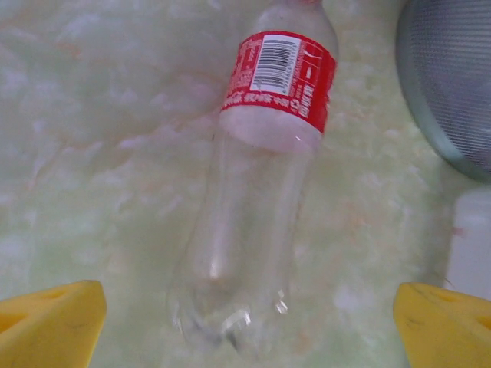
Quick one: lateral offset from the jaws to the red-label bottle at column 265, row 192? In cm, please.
1.0 centimetres right to line up with the red-label bottle at column 265, row 192.
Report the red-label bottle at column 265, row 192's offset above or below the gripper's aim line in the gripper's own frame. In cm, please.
The up/down move of the end effector in its own frame that lines it up with the red-label bottle at column 265, row 192 is 3.3 centimetres down.
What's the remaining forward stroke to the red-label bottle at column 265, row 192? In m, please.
The red-label bottle at column 265, row 192 is 0.108 metres ahead.
